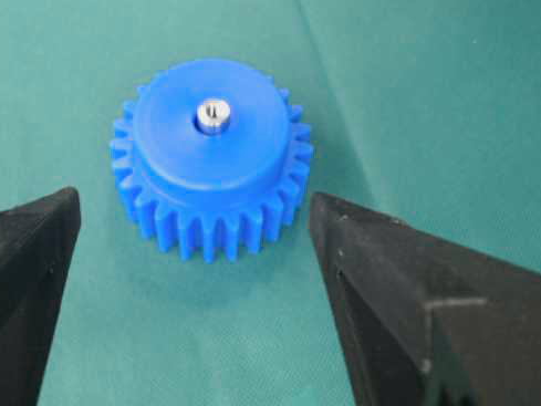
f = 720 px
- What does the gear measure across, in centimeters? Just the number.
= 7.8
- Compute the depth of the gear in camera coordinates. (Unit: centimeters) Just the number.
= 25.9
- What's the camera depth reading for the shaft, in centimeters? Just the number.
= 26.7
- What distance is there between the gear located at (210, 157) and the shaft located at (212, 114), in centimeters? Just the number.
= 1.8
